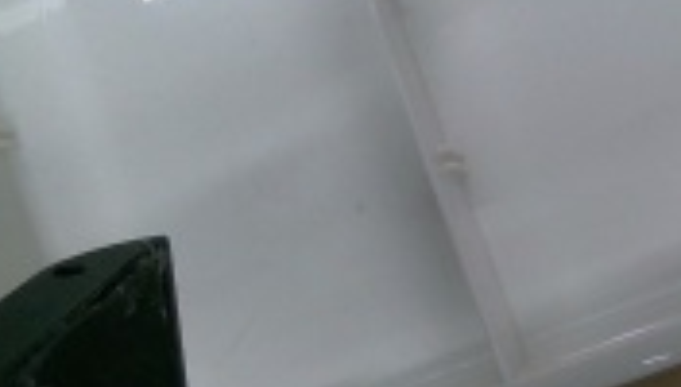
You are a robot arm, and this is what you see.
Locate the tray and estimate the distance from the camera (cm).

(431,71), 16 centimetres

